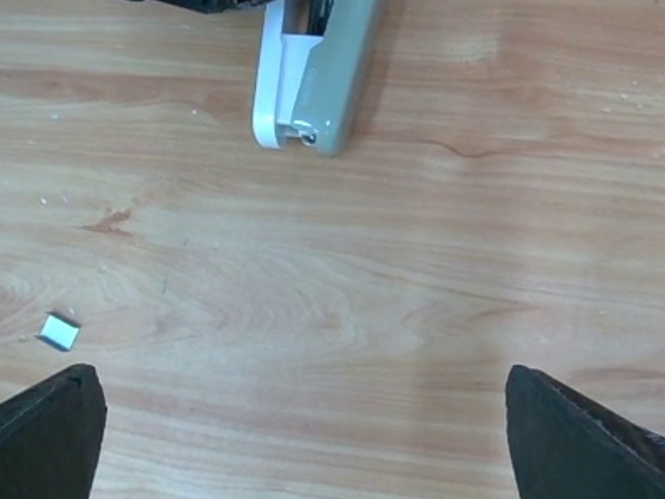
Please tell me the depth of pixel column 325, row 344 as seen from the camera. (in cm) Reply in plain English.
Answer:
Relative to the camera, pixel column 325, row 344 sits at a depth of 31 centimeters.
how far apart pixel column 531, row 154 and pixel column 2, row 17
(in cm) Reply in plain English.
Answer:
Going straight from pixel column 531, row 154 to pixel column 2, row 17 covers 26 centimeters.
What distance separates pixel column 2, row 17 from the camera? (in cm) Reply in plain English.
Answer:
Pixel column 2, row 17 lies at roughly 35 centimeters from the camera.
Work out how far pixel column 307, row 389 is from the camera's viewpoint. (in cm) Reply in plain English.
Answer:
The depth of pixel column 307, row 389 is 31 centimeters.
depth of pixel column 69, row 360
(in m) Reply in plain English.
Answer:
Pixel column 69, row 360 is at a depth of 0.32 meters.
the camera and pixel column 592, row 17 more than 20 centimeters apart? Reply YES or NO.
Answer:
YES
